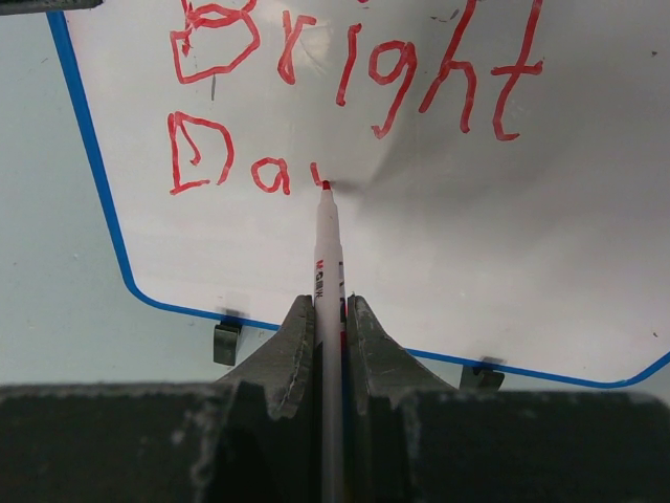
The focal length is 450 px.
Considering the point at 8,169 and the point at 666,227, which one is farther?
the point at 8,169

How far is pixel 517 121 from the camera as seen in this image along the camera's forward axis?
0.15 m

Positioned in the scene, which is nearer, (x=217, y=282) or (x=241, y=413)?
(x=241, y=413)

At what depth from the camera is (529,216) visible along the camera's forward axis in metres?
0.18

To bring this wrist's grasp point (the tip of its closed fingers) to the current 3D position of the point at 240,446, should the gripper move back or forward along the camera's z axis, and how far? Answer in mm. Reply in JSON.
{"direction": "back", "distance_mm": 117}

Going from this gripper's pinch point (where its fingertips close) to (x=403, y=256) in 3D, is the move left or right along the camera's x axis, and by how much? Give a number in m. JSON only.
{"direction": "right", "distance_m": 0.031}

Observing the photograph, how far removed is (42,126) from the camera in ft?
0.90

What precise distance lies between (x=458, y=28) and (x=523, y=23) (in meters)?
0.02

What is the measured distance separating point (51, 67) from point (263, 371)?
285mm

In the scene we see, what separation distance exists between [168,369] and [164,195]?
0.418 feet

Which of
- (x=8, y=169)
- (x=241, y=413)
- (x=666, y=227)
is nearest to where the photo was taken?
(x=241, y=413)

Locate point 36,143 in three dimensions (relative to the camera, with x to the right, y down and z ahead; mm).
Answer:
(-183, -66, 274)

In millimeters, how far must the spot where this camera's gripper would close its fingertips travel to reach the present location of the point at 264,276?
84

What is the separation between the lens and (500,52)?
0.14 m

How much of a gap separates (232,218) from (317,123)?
0.06 meters

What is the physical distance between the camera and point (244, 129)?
6.53 inches

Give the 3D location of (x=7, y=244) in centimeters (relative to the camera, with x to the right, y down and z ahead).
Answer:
(-19.9, -0.4, 27.1)

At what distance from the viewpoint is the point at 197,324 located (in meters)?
0.27

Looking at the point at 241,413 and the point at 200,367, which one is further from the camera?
the point at 200,367

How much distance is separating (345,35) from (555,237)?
0.382 ft

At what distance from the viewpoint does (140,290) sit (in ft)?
0.80

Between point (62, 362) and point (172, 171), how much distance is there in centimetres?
16.5

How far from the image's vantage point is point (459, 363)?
0.852 feet

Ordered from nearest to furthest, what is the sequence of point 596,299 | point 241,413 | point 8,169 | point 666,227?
1. point 241,413
2. point 666,227
3. point 596,299
4. point 8,169

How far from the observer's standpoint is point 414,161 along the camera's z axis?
0.550 feet

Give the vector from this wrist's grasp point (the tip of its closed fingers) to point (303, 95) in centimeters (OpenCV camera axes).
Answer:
(-1.1, -7.1, 0.4)

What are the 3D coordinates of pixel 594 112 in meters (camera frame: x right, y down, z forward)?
(0.084, -0.045, 0.145)
